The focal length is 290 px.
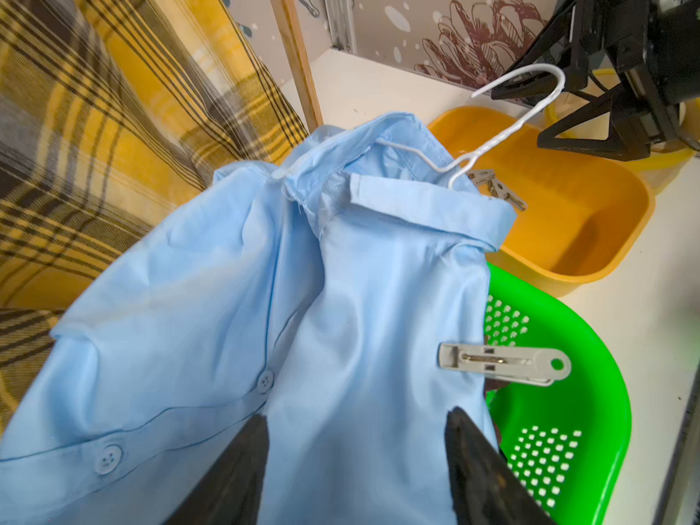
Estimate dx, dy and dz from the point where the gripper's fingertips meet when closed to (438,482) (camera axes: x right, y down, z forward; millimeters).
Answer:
(38, 43, 36)

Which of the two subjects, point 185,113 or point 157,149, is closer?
point 157,149

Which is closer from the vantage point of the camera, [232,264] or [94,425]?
[94,425]

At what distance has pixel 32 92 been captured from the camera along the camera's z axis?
0.584 feet

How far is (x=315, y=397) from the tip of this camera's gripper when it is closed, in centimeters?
5.4

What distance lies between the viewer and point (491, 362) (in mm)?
146

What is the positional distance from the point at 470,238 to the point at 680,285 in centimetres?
30.3

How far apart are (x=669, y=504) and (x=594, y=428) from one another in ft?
0.426

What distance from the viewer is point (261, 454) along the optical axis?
0.089m

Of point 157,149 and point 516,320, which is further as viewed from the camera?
point 157,149

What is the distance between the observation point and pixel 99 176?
8.27 inches

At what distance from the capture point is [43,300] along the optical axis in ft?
0.676

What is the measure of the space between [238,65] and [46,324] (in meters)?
0.282

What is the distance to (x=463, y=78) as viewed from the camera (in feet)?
1.887

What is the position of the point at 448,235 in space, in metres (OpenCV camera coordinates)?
(0.058, -0.015, 0.172)

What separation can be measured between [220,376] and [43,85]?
0.205 m

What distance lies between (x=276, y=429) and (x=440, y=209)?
0.136 m

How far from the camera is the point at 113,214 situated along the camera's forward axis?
216mm

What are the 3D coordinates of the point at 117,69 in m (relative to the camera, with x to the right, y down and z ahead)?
(-0.196, -0.152, 0.246)

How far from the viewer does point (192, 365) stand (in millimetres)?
182

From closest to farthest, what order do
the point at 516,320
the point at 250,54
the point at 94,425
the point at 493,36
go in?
the point at 94,425
the point at 516,320
the point at 250,54
the point at 493,36

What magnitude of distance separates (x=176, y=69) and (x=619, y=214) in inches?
18.99

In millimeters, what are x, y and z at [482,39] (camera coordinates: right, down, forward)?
(233, -366, 507)

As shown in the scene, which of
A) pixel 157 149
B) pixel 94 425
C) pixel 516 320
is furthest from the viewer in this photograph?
pixel 157 149

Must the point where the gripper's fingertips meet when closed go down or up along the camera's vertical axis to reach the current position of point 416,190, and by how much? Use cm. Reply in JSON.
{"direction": "up", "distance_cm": 8.8}

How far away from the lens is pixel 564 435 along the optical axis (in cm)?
20.3

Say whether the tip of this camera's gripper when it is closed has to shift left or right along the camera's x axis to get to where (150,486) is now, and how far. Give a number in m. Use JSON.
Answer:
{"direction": "left", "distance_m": 0.106}
